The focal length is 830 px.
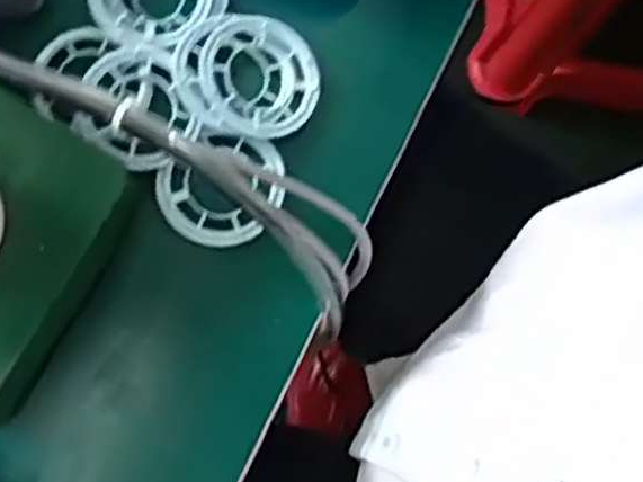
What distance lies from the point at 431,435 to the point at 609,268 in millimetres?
102

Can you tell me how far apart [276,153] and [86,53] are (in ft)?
0.33

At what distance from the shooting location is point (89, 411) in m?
0.36

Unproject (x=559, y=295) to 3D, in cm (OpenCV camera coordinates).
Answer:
(9.5, 2.2, 35.8)

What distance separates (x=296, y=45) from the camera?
38.9cm

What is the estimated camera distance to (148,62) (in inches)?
14.75

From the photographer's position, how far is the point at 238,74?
383 millimetres

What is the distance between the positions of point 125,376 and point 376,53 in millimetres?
207

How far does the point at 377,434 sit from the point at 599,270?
0.407ft

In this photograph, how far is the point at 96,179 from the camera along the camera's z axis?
32.8 centimetres

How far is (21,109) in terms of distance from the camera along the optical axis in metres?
0.33

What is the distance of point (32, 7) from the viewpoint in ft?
1.24

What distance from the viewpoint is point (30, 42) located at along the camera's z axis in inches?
15.10

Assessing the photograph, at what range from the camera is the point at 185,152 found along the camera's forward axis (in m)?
0.33

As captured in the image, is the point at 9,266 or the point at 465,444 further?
the point at 465,444

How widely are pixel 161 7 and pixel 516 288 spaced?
0.690 ft

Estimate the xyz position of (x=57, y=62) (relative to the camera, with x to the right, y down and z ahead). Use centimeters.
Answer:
(-12.3, -8.4, 37.3)

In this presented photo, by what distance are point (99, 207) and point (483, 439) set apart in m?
0.18

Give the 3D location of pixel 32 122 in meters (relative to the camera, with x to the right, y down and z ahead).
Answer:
(-0.119, -0.049, 0.328)
